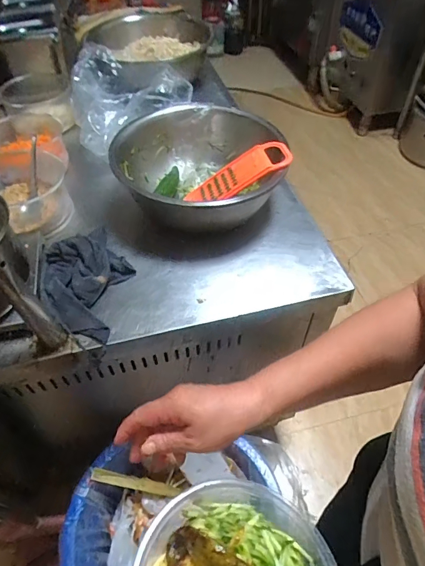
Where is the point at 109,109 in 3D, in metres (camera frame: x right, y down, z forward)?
(-0.261, -0.441, 1.006)

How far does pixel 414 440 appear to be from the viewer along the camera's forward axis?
0.887ft

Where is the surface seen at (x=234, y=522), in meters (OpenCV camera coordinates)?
(0.019, 0.204, 0.337)

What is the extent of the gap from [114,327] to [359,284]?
1.603 metres

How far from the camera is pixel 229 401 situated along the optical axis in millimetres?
359

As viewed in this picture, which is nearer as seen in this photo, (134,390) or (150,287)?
(150,287)

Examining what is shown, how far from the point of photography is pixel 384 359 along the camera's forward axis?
1.247ft

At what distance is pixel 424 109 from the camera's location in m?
2.243

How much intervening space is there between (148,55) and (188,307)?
90.4 centimetres

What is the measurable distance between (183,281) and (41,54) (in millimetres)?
835

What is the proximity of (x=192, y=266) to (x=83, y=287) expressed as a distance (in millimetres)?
194

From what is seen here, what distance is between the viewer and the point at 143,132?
2.813 ft

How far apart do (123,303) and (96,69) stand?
2.476 feet

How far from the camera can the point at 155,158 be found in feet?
2.936

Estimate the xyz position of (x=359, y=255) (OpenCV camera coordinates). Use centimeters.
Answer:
(73.7, -13.7, 198.8)

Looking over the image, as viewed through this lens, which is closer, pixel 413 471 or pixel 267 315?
pixel 413 471

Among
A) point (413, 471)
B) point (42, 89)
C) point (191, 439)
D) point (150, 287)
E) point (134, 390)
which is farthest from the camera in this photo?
point (42, 89)

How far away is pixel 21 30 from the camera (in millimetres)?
1053

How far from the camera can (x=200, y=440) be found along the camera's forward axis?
1.159 feet

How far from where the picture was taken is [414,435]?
10.72 inches

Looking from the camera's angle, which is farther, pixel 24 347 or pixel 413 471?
pixel 24 347

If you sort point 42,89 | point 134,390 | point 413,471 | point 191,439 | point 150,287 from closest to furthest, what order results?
1. point 413,471
2. point 191,439
3. point 150,287
4. point 134,390
5. point 42,89

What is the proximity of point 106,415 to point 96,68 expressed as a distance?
2.973ft
